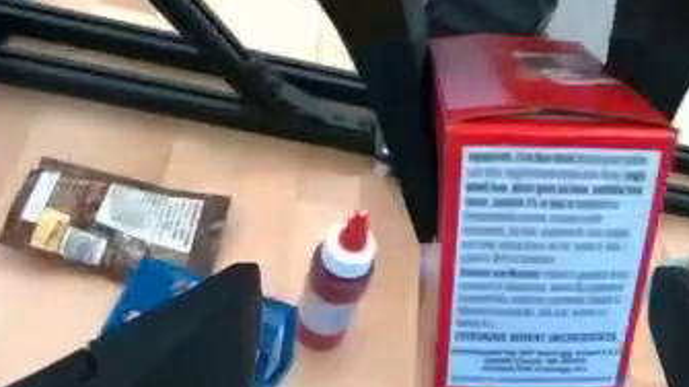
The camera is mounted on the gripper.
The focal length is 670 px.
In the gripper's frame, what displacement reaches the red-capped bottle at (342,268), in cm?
The TCP reaches the red-capped bottle at (342,268) after a tool-frame translation of 4.2 cm left, 11.1 cm down and 22.1 cm forward.

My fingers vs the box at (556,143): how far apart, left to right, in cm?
1.8 cm right to line up with the box at (556,143).

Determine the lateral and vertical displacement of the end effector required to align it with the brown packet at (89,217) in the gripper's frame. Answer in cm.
The sideways and vertical offset from the gripper's axis to the brown packet at (89,217) is 20.3 cm left and 10.8 cm down.

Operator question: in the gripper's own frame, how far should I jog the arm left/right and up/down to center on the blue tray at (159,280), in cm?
To line the gripper up with the blue tray at (159,280) in its own frame, it should move 11.3 cm left and 8.2 cm down.

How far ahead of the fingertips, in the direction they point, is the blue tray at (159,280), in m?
Approx. 0.154 m.

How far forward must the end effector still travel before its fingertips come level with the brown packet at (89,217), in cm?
About 28.1 cm along the axis.

